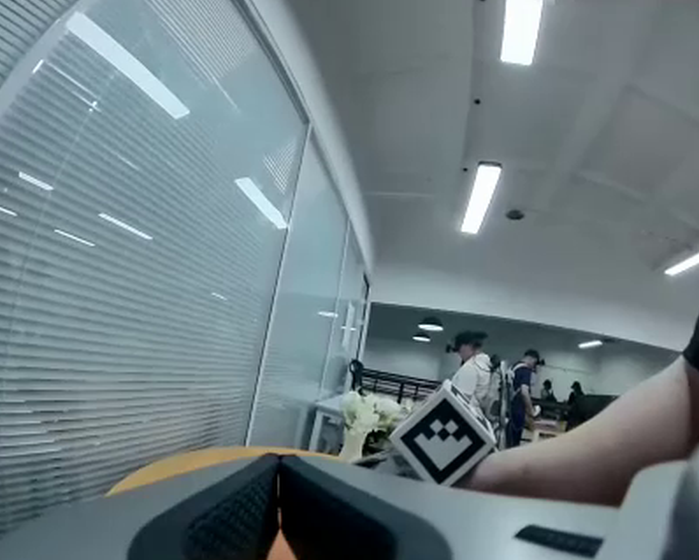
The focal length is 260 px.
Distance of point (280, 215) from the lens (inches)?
46.4 in

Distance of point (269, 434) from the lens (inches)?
46.8 in

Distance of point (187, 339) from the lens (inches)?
25.7 in

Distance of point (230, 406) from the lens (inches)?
34.1 in

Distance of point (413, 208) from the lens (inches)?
160.6 in

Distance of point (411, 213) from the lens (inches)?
165.4 in

